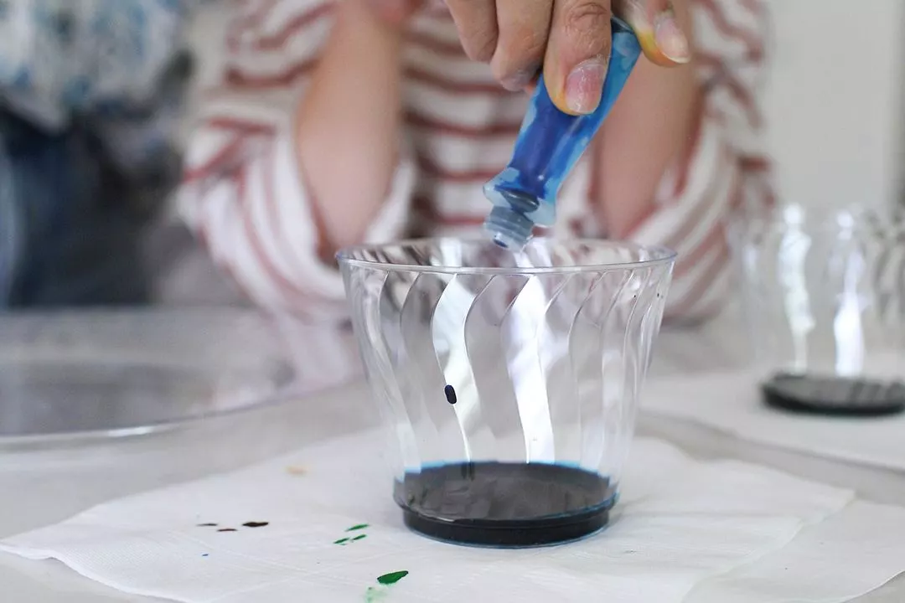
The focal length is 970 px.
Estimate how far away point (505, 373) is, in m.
0.236
